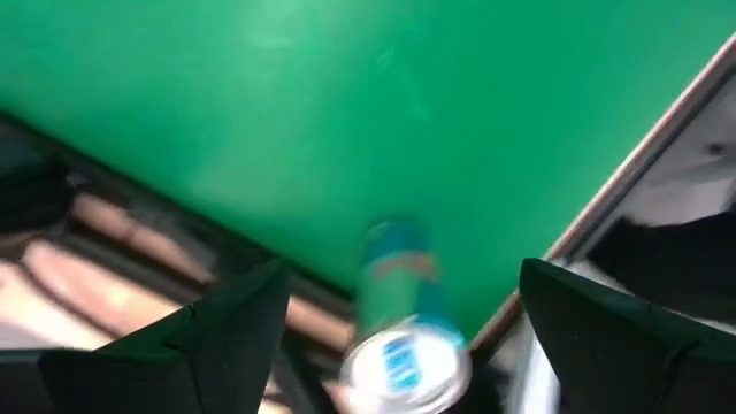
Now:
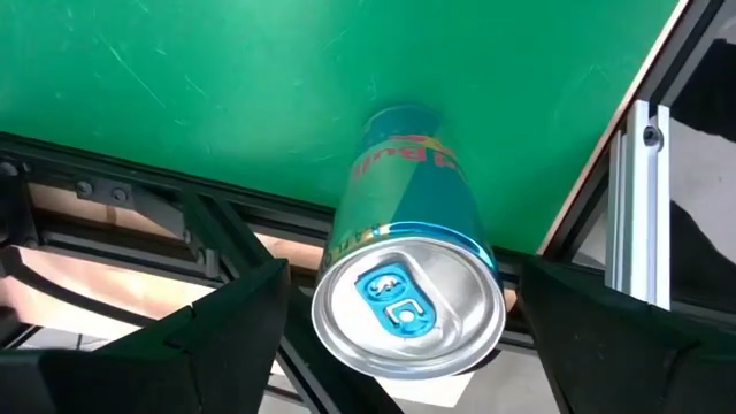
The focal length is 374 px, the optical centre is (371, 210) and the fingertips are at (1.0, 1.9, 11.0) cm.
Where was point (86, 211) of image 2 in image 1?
[108, 227]
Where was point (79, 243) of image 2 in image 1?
[93, 251]
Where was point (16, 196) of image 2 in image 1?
[64, 202]
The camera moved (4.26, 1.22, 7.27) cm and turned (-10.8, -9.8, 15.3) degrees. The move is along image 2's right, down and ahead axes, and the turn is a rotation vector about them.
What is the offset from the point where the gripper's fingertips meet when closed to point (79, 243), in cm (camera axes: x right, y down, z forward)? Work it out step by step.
In image 1: (93, 251)
Lens distortion: small
With the camera's turn undone = (93, 251) rotated by (10.8, 9.8, -15.3) degrees = (194, 236)
Disparity in x = 194 - 79 = 115 px
Pixels from centre = 194 - 371 = -177 px
Depth = (focal length * move right - pixels from centre * move ahead) / disparity = (374 * 4.26 - (-177) * 7.27) / 115 = (1593.24 - (-1286.79)) / 115 = 2880.03 / 115 = 25.0 cm
Right of the camera: about -19.8 cm
Down from the camera: about 2.2 cm
Offset = (right, down, depth) - fingertips = (-19.8, 2.2, 25.0) - (1.0, 1.9, 11.0) = (-20.8, 0.3, 14.0) cm
Between the fingers? no
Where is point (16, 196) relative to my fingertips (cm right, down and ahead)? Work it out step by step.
In image 1: (64, 202)
Lens distortion: small
With the camera's turn undone = (64, 202) rotated by (10.8, 9.8, -15.3) degrees = (156, 201)
Disparity in x = 156 - 16 = 140 px
Pixels from centre = 156 - 371 = -215 px
Depth = (focal length * move right - pixels from centre * move ahead) / disparity = (374 * 4.26 - (-215) * 7.27) / 140 = (1593.24 - (-1563.05)) / 140 = 3156.29 / 140 = 22.5 cm
Right of the camera: about -21.7 cm
Down from the camera: about -0.9 cm
Offset = (right, down, depth) - fingertips = (-21.7, -0.9, 22.5) - (1.0, 1.9, 11.0) = (-22.7, -2.8, 11.5) cm
Between the fingers? no
